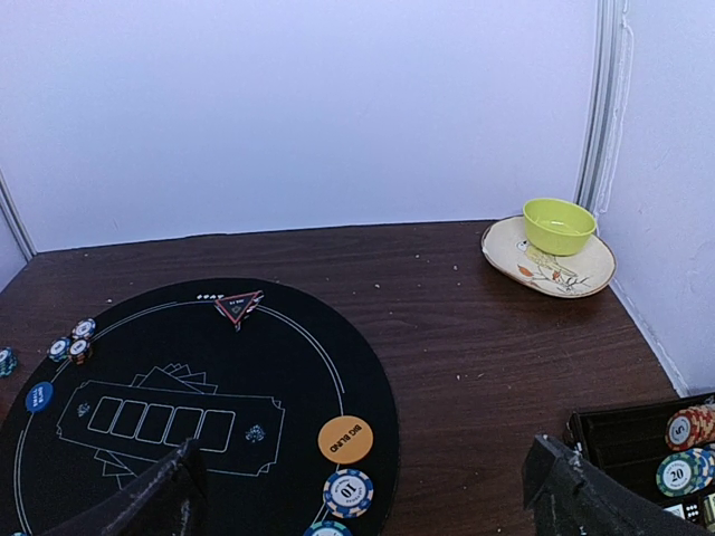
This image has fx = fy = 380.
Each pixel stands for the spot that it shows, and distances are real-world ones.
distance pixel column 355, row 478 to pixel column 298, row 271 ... 31.4 cm
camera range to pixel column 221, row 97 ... 51.3 cm
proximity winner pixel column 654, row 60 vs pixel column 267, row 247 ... pixel column 654, row 60
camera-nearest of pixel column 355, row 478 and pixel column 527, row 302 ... pixel column 355, row 478
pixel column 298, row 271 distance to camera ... 52.9 cm
